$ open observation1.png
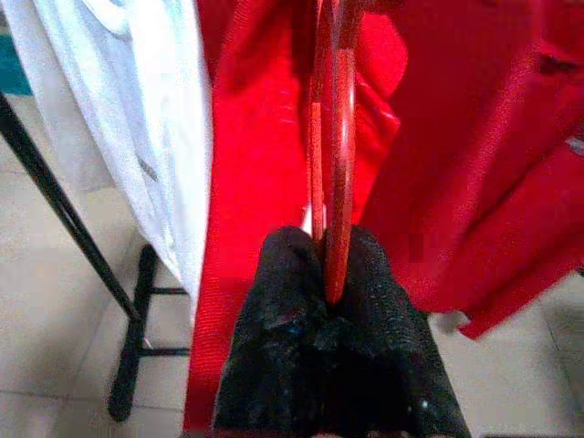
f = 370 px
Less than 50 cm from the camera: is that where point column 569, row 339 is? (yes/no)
no
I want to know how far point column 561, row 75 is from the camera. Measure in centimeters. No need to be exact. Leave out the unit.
34
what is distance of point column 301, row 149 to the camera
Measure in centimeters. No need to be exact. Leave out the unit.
15
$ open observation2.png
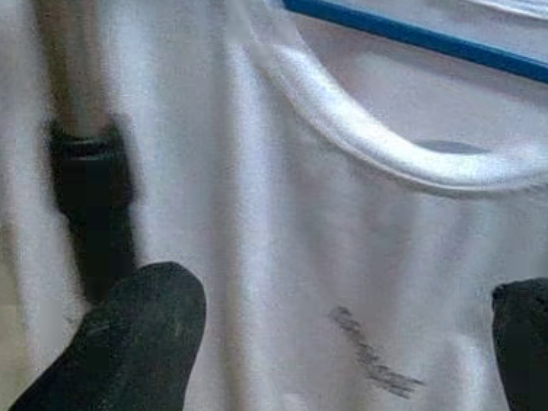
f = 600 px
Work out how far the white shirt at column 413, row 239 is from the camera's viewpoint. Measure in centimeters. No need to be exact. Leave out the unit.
28
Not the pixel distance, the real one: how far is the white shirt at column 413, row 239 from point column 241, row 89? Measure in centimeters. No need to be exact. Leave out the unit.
10
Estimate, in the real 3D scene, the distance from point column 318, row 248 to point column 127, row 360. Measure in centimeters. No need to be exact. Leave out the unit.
24
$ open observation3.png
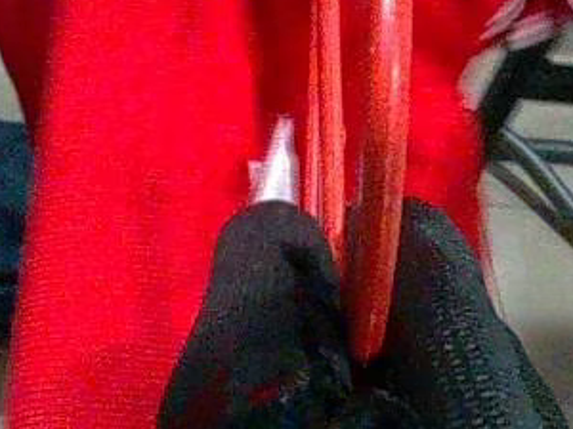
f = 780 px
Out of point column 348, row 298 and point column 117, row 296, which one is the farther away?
point column 117, row 296
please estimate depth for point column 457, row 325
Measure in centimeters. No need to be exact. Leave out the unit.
7
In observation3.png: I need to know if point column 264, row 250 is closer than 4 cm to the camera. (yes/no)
no
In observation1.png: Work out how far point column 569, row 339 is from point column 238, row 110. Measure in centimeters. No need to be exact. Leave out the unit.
107
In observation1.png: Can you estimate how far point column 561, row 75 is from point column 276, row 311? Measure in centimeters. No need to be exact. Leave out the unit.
40
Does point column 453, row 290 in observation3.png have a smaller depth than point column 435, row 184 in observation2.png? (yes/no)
yes
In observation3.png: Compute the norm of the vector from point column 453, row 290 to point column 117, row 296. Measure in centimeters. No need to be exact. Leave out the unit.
8
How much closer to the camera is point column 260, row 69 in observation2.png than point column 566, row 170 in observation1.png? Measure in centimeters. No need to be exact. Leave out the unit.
13
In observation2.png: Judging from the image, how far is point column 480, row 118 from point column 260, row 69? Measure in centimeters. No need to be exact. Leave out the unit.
9
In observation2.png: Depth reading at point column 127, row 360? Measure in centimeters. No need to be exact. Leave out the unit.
7
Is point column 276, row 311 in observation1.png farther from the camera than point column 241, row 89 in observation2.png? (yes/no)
no
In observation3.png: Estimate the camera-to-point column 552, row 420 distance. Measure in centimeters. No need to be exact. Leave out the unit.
6
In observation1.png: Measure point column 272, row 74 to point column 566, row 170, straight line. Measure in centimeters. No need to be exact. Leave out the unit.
38
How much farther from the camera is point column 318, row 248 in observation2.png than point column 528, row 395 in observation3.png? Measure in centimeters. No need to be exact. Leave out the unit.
24
